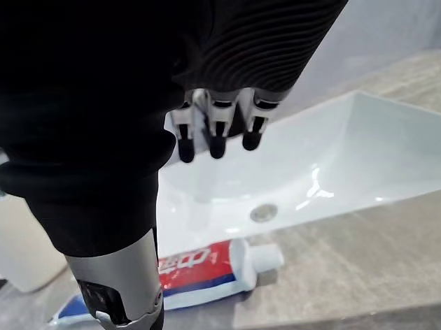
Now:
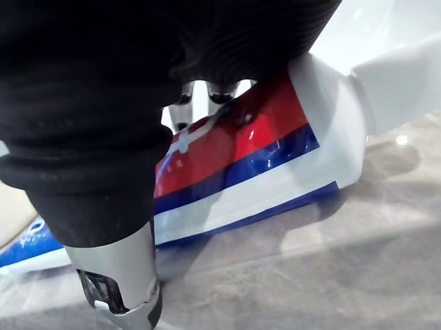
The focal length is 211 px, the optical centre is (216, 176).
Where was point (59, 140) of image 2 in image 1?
on the gripper
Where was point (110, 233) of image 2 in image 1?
on the gripper
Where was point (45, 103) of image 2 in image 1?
on the gripper
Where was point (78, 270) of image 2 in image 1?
on the gripper
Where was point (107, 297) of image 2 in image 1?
on the gripper
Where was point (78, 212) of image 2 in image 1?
on the gripper
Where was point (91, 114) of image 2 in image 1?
on the gripper
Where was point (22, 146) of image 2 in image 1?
on the gripper
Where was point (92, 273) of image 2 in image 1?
on the gripper
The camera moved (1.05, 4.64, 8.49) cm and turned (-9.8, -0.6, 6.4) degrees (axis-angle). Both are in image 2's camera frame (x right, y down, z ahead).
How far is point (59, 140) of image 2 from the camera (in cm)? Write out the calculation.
In image 1: it moves with the camera, so can't triangulate
Depth ≈ 5.8 cm
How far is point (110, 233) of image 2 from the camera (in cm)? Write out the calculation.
In image 1: it moves with the camera, so can't triangulate
Depth ≈ 7.5 cm
